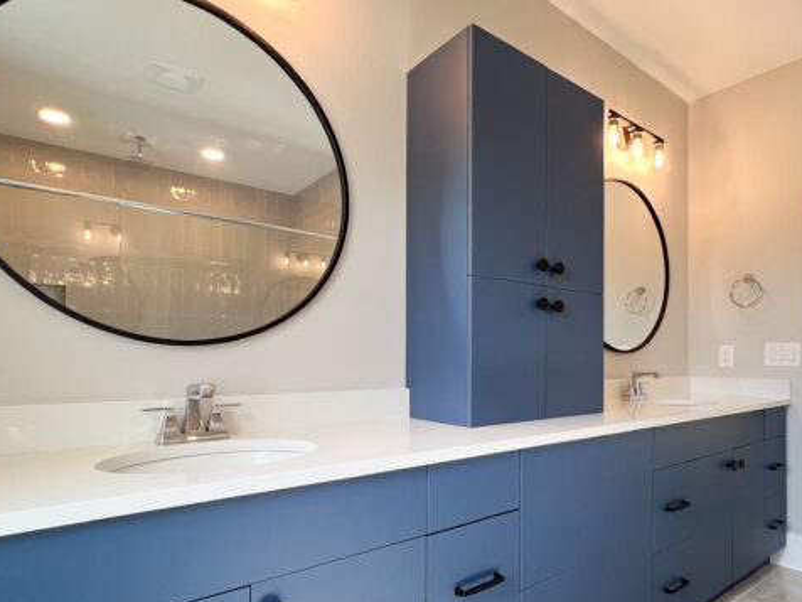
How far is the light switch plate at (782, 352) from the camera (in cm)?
241.4
